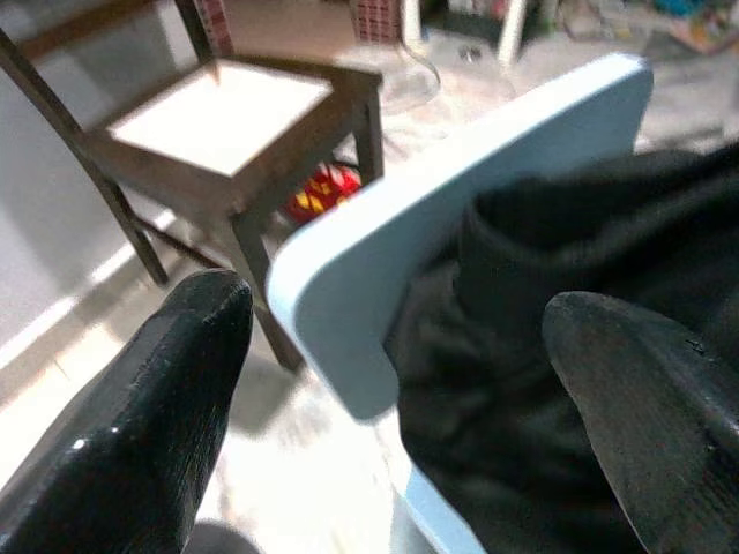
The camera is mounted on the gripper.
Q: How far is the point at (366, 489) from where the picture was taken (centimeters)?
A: Close to 80.9cm.
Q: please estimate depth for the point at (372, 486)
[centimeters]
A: Somewhere near 81.2cm.
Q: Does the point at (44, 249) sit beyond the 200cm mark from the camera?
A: No.
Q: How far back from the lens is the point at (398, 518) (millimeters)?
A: Somewhere near 692mm.
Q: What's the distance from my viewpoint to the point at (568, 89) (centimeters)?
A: About 36.8cm from the camera.
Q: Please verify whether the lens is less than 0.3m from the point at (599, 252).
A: Yes.
